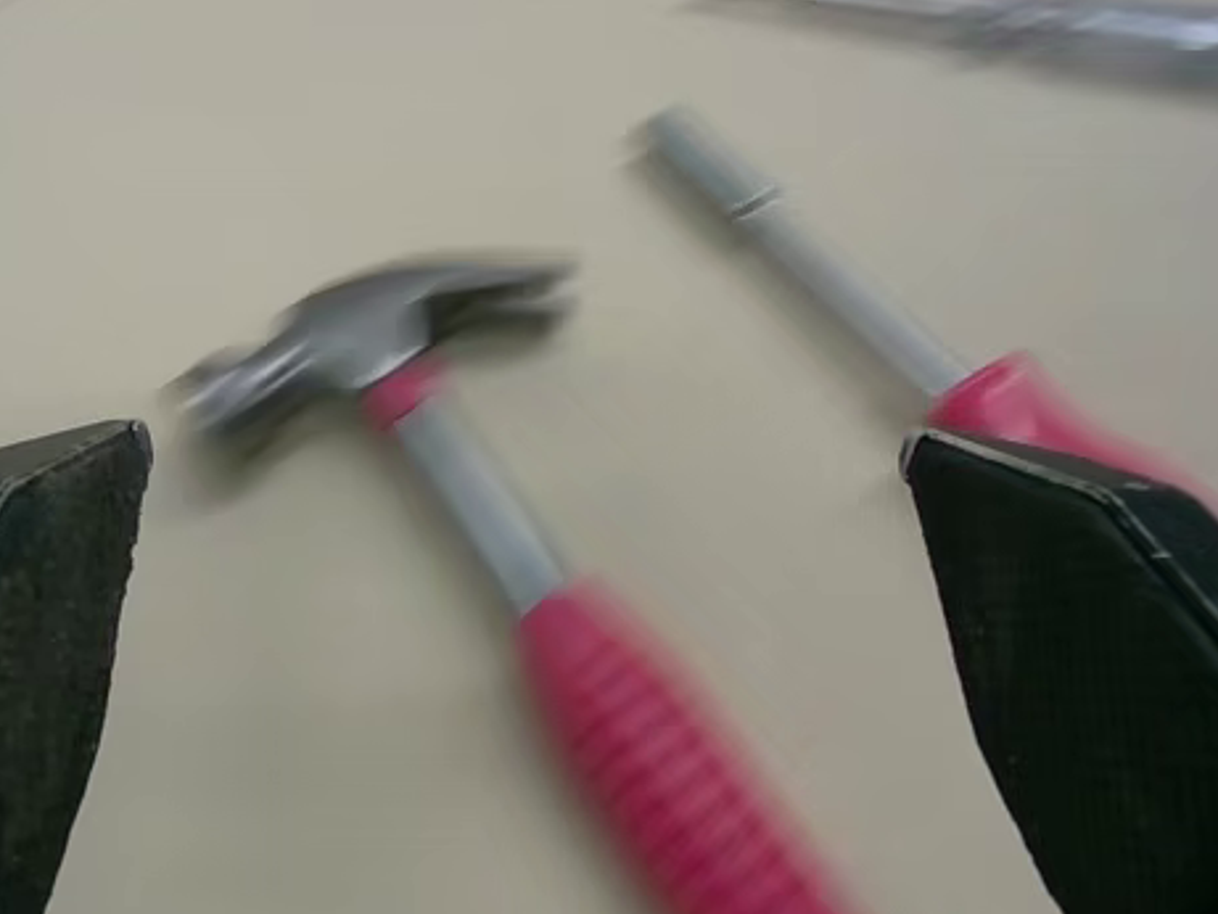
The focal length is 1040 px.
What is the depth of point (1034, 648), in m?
0.078
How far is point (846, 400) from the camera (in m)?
0.191
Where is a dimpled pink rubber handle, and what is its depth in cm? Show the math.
Pixel: (698, 820)
Endpoints: (663, 900), (783, 814)
Size in pixels = sqrt((783 - 663)**2 + (900 - 814)**2) = 148 px
Physical size ~ 2.0 cm
Distance = focal length * physical size / size in pixels = 1040 * 2.0 / 148 = 14.1 cm
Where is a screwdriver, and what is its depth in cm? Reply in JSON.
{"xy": [1002, 397], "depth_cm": 16.9}
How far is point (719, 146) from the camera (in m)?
0.232
